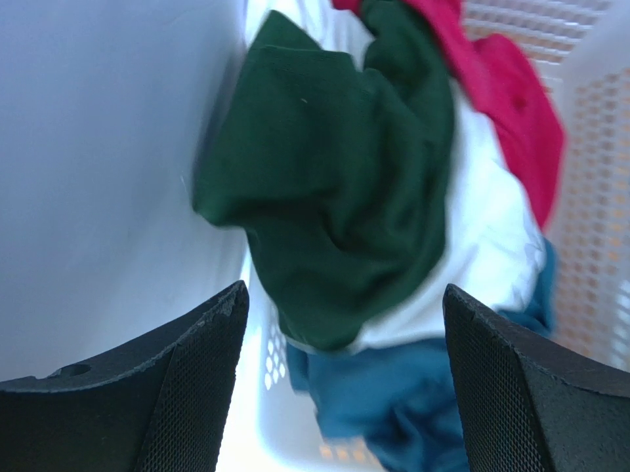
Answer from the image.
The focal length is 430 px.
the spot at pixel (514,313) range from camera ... 242 mm
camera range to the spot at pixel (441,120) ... 228 mm
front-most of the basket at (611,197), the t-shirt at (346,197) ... the t-shirt
